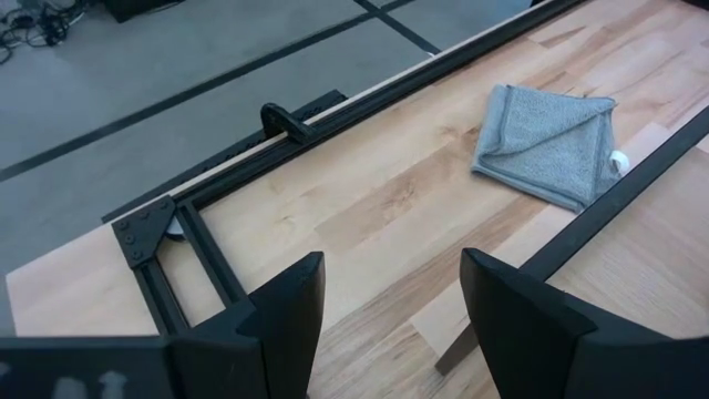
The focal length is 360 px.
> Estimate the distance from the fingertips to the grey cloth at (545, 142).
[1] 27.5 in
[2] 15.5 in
2
